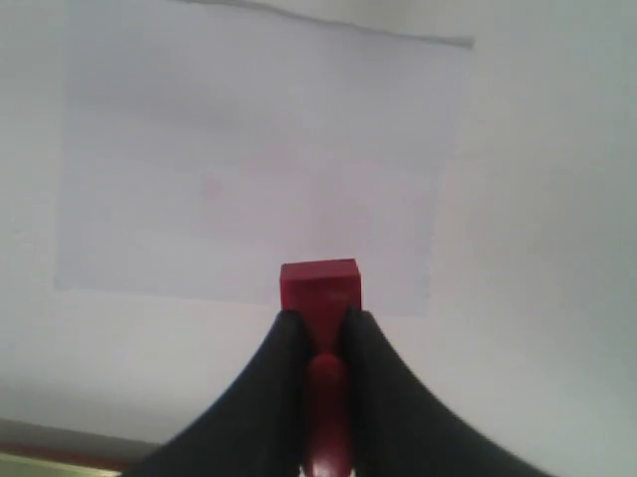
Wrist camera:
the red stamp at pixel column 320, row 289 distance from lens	11.5 cm
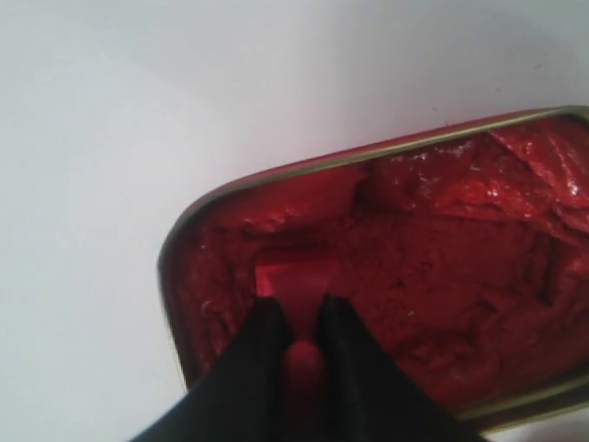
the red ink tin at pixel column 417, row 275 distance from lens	14.6 cm
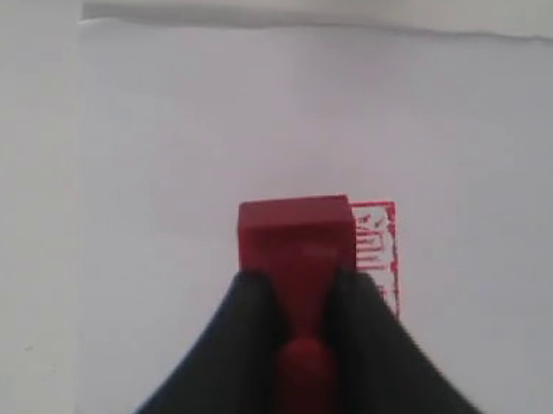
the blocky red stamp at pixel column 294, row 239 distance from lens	11.7 cm
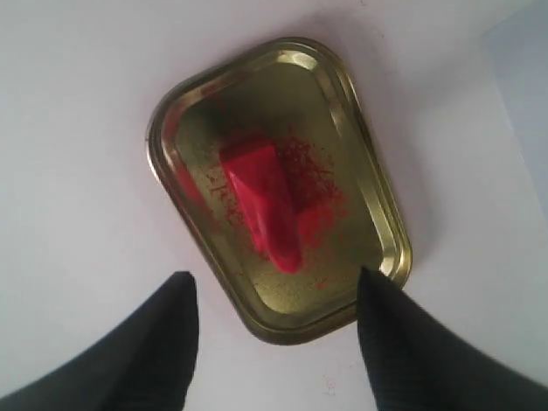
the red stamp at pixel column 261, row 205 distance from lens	14.7 cm
